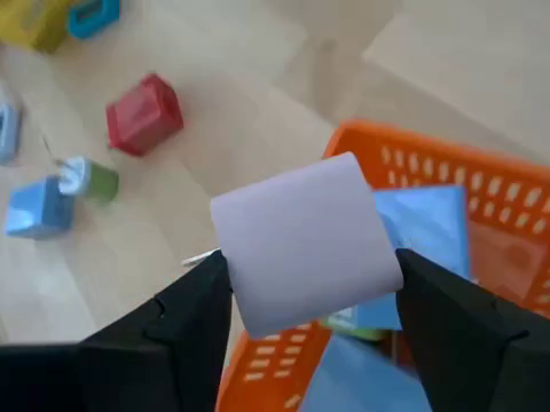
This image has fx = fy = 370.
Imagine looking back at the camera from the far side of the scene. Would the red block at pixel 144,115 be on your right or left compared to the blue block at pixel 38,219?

left

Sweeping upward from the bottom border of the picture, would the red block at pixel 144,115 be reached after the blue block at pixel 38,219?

yes

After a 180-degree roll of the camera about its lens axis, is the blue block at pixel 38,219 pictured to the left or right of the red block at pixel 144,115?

right

